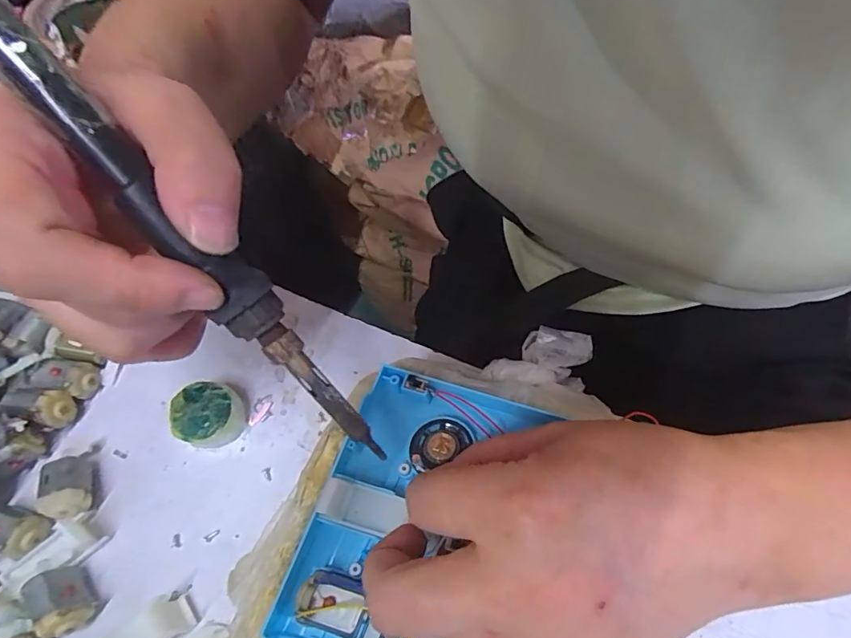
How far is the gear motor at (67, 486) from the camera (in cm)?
23.5
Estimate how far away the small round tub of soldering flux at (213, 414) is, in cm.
25.0
